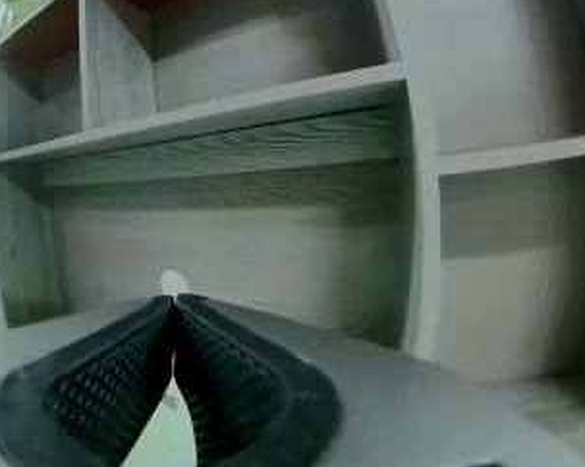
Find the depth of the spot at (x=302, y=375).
3 in
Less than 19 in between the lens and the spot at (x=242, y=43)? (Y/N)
Y
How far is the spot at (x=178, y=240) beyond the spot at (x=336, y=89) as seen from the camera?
8 in
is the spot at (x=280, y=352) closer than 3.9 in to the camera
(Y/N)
Y
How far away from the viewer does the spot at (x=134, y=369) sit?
3 in
